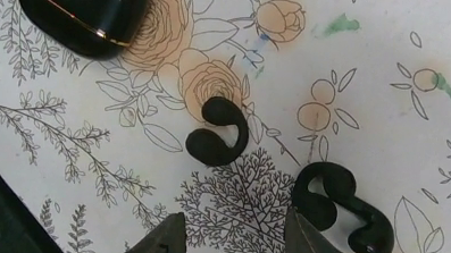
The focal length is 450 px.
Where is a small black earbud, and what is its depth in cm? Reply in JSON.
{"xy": [207, 146], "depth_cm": 17.8}
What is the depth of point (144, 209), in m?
0.205
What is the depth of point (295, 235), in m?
0.127
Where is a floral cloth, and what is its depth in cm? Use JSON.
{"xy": [401, 35], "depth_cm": 15.8}
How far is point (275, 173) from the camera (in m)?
0.182
